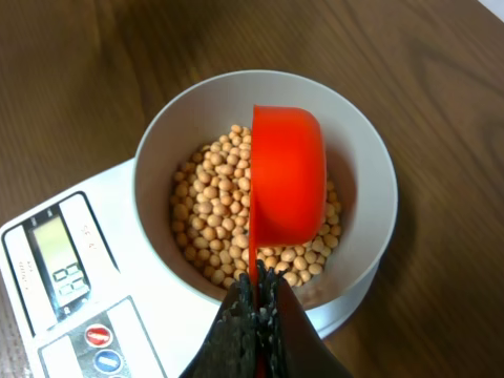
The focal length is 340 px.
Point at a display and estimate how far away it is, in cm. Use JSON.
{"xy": [69, 287], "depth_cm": 19.3}
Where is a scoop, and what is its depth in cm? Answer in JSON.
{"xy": [289, 173], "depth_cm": 12.6}
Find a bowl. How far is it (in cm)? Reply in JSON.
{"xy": [212, 106], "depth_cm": 18.4}
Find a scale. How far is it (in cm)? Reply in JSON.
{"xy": [113, 319], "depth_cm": 18.6}
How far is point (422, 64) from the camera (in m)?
0.302
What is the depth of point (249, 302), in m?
0.084
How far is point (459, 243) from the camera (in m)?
0.237
